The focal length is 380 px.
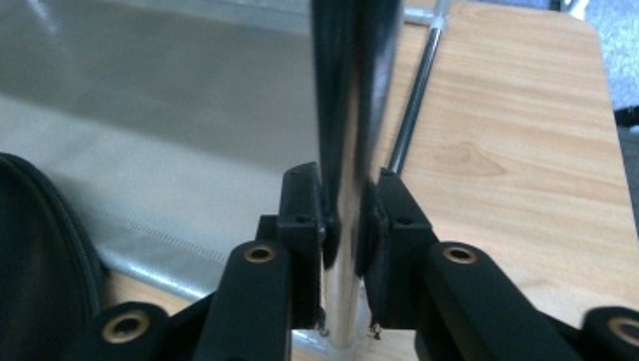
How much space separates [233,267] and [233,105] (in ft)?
0.662

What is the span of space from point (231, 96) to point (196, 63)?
0.051 metres

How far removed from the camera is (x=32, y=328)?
140 millimetres

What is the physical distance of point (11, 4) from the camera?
0.343 m

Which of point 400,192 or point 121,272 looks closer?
point 400,192

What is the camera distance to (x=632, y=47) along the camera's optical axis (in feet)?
4.455

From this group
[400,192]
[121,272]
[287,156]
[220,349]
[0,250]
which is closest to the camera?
[220,349]

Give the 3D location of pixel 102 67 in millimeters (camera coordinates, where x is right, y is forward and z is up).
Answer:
(-168, 282, 88)

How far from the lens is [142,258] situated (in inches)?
7.34

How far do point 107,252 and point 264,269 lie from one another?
0.156 m

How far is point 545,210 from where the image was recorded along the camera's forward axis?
208 mm

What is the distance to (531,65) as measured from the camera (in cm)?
28.5

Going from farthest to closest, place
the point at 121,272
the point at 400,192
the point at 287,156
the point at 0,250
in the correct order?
the point at 287,156 > the point at 121,272 > the point at 0,250 > the point at 400,192

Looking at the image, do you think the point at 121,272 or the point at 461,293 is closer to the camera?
the point at 461,293

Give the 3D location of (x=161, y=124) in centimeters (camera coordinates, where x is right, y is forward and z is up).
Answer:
(-10.5, 24.5, 3.7)

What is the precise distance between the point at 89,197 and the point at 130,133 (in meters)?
0.052

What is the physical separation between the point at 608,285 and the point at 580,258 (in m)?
0.015

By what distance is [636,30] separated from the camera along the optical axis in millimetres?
1420

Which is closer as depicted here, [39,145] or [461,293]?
[461,293]

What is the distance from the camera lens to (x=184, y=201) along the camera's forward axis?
8.19 inches

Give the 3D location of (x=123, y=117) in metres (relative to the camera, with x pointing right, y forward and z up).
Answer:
(-0.133, 0.248, 0.043)

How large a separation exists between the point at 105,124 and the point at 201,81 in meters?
0.072

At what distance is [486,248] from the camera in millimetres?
194
